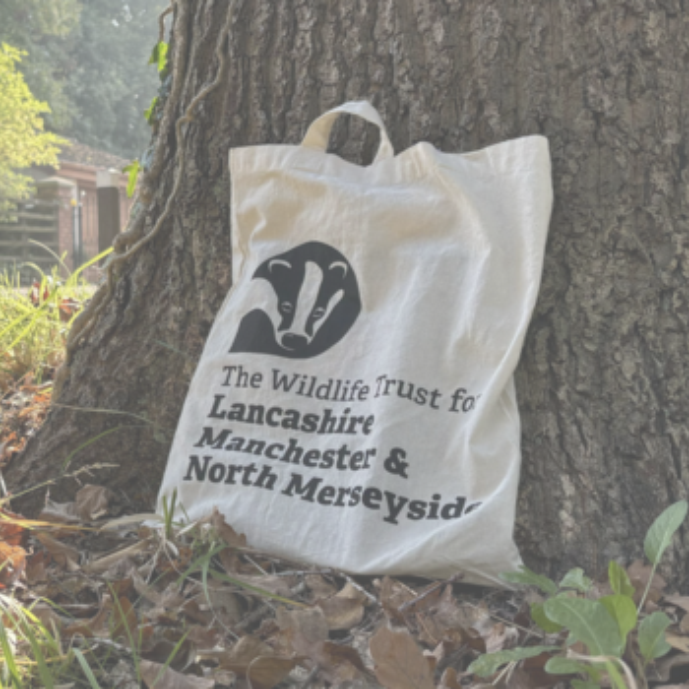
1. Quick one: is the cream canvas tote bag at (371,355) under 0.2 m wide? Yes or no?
No.
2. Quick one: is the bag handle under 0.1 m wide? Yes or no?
Yes.
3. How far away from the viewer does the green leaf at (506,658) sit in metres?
~0.94 m.
